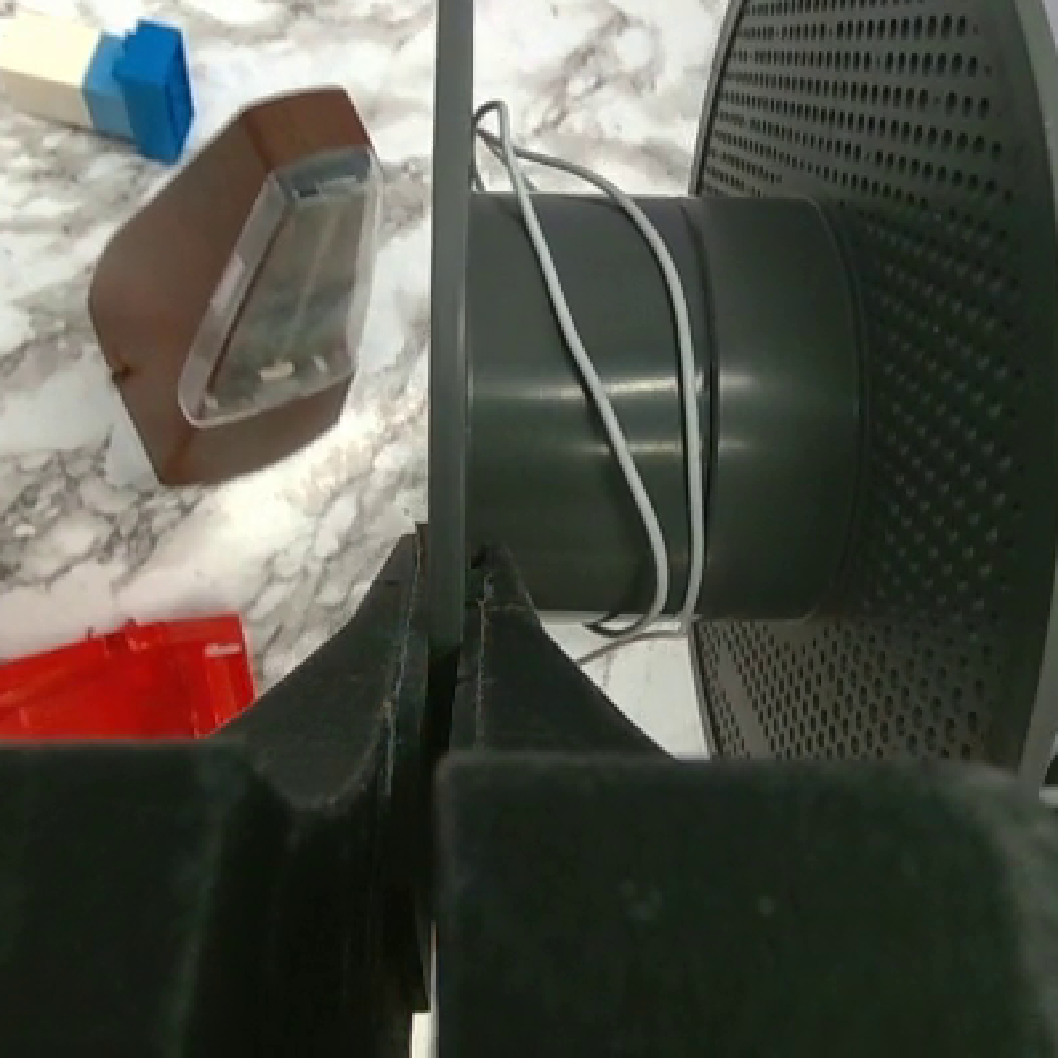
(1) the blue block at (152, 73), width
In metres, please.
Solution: 0.029 metres
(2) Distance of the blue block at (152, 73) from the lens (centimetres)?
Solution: 45.8 centimetres
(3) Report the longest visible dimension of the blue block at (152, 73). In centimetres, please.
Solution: 6.8 centimetres
